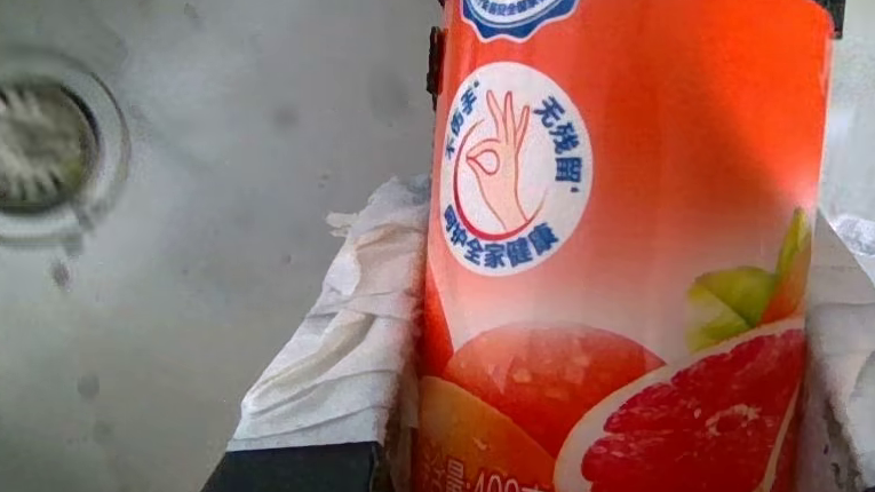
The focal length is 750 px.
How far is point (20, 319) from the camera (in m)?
0.440
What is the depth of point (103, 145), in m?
0.448
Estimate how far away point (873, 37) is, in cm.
28.0
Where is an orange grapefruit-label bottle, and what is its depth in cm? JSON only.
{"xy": [633, 80], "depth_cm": 8.8}
